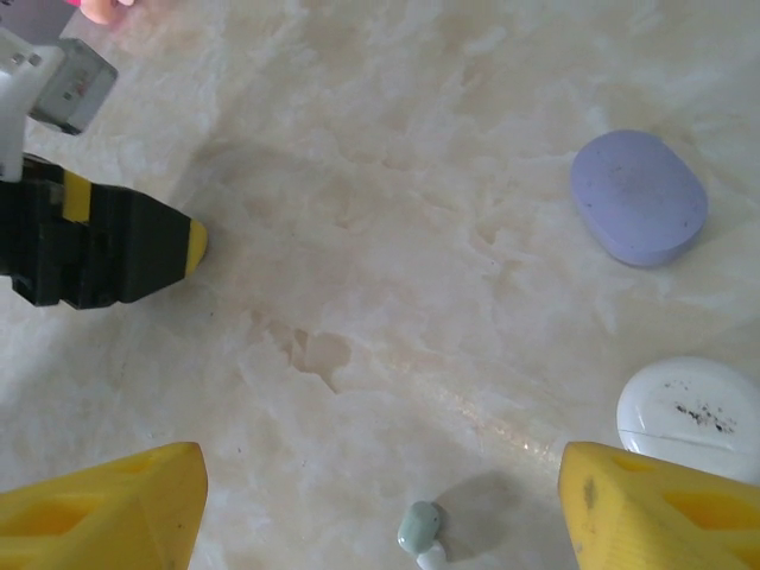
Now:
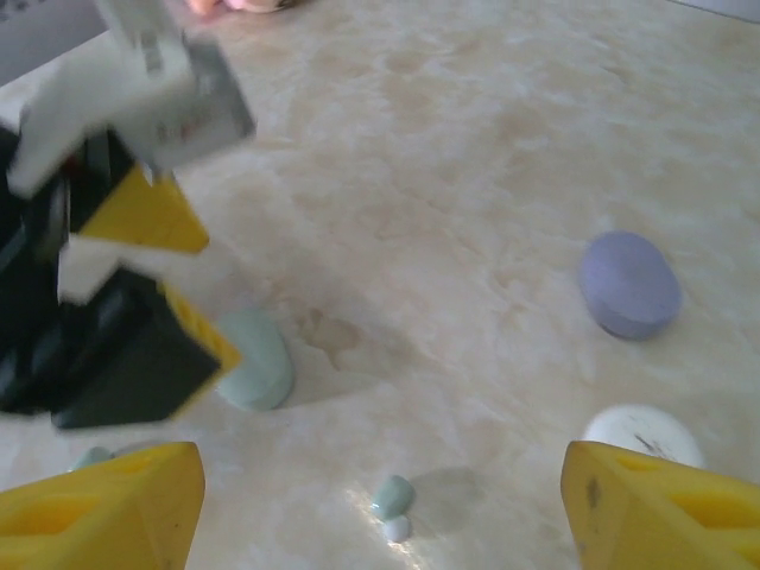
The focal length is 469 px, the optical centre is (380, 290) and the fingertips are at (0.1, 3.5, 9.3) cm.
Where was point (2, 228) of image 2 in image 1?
out of view
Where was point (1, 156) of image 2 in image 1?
out of view
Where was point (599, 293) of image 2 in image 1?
[602, 224]
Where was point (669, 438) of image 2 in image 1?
[720, 400]
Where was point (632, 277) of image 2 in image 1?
[638, 194]
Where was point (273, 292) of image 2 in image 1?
[254, 322]
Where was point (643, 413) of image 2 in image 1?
[681, 373]
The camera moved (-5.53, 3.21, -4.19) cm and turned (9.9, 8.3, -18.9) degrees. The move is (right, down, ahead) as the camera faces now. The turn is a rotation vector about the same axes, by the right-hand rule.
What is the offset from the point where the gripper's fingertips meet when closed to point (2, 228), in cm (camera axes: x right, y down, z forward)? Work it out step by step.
Same point in image 1: out of view, so can't triangulate
Estimated depth ~ 14.1 cm
Right of the camera = (x - centre x) * depth / focal length = (2 - 380) * 14.1 / 469 = -11.4 cm
Down from the camera = (y - centre y) * depth / focal length = (228 - 290) * 14.1 / 469 = -1.9 cm
From the fingertips = (right, down, depth) - fingertips = (-11.4, -1.9, 14.1) - (0.1, 3.5, 9.3) = (-11.5, -5.4, 4.8) cm
Would closing now pinch that exact spot? no
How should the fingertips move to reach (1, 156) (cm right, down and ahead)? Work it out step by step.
Same point in image 1: out of view, so can't triangulate
Estimated depth ~ 14.8 cm
Right of the camera ~ -12.1 cm
Down from the camera ~ -4.3 cm
From the fingertips = (right, down, depth) - fingertips = (-12.1, -4.3, 14.8) - (0.1, 3.5, 9.3) = (-12.2, -7.8, 5.5) cm
Would closing now pinch that exact spot? no
